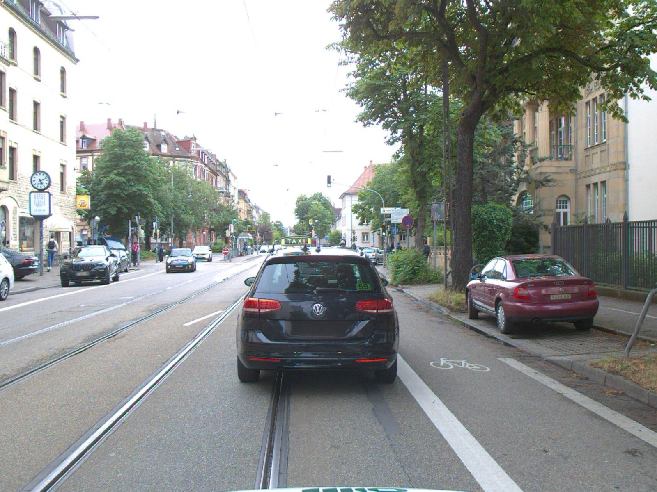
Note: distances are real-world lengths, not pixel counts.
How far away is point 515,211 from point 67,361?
2741cm

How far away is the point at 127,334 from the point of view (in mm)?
11200

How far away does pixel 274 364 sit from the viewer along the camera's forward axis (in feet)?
20.9

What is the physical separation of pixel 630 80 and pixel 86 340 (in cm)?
1427

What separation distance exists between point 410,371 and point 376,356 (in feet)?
6.23

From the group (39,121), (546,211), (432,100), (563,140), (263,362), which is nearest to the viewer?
(263,362)

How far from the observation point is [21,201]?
1632 inches

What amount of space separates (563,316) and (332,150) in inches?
1638

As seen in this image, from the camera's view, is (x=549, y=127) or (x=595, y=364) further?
(x=549, y=127)

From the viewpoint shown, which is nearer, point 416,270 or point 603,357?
point 603,357

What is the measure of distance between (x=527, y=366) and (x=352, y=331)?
3.55m

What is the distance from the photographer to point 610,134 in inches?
1228

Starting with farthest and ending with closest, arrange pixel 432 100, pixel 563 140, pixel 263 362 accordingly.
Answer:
pixel 563 140 > pixel 432 100 > pixel 263 362

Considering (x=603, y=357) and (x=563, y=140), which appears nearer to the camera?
(x=603, y=357)

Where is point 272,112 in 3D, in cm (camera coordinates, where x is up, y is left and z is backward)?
(403, 179, -2101)

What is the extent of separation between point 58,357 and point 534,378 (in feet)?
20.4

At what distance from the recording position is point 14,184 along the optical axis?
40257mm

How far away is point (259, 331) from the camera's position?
6407 millimetres

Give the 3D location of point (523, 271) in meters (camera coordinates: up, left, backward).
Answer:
(-0.47, -3.75, -12.82)

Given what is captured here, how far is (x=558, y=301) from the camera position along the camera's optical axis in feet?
38.9

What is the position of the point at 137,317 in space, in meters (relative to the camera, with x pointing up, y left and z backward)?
(-1.44, 3.99, -13.80)

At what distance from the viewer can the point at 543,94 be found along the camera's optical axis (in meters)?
19.1

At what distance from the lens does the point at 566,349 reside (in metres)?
10.4
